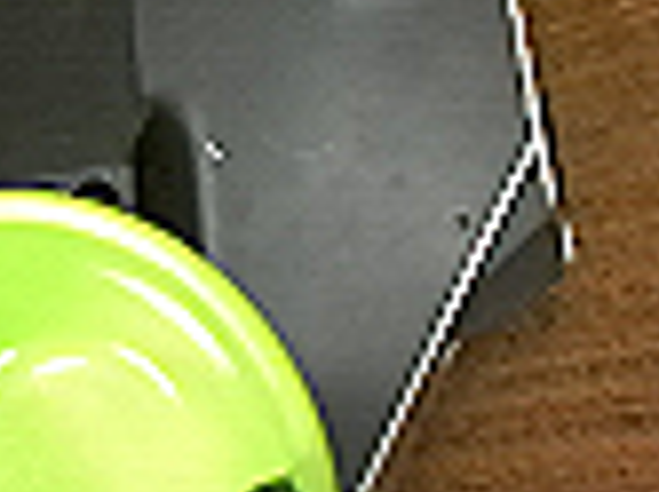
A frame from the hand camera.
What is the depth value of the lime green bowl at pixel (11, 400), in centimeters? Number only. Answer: 16.1
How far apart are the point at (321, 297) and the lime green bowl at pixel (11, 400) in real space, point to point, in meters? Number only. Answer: 0.263
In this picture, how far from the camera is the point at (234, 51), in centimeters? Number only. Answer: 43.8
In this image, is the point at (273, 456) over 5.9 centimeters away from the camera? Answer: Yes
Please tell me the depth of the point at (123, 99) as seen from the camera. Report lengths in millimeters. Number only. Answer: 478
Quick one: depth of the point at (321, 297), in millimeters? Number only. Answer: 415
